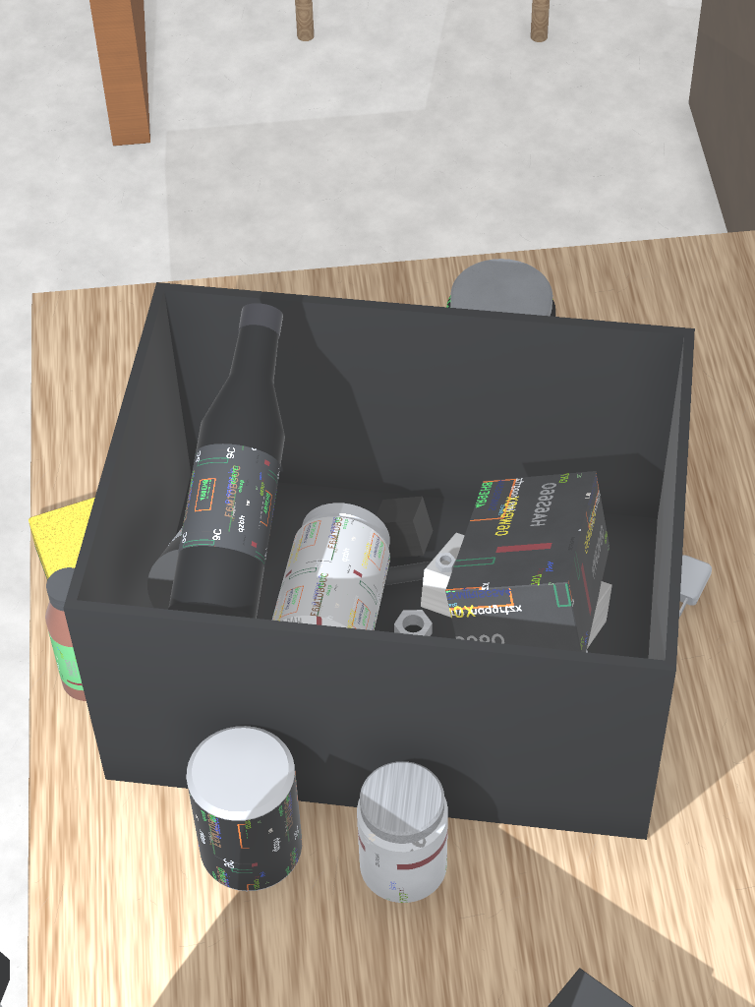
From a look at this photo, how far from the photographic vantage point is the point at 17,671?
2.514 m

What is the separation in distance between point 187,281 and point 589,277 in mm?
362

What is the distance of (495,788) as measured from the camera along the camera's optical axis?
1421mm

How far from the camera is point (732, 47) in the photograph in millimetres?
2832

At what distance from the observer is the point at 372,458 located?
1.616 m

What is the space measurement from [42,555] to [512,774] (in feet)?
1.386

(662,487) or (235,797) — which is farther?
(662,487)

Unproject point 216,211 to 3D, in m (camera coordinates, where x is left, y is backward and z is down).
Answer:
(0.242, -3.021, -0.439)

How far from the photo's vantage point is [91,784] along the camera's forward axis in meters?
1.486

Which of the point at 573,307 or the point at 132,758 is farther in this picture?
the point at 573,307

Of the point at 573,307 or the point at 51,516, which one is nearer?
the point at 51,516

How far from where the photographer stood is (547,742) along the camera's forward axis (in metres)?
1.364

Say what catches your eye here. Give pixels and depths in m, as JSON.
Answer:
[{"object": "can", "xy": [245, 807], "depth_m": 1.346}]

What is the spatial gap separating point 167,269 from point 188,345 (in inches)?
56.47

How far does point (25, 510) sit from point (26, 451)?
0.337 ft

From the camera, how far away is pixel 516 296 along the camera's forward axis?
62.70 inches

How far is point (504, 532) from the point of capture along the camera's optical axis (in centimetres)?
143.7

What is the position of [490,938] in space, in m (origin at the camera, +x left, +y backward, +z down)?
(-0.079, -1.403, 0.304)
